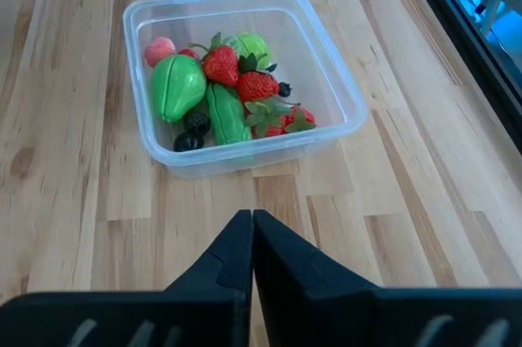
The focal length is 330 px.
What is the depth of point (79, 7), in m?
0.37
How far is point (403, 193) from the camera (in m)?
0.30
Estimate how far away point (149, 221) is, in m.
0.27
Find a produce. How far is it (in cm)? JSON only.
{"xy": [220, 90], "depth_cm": 29.6}
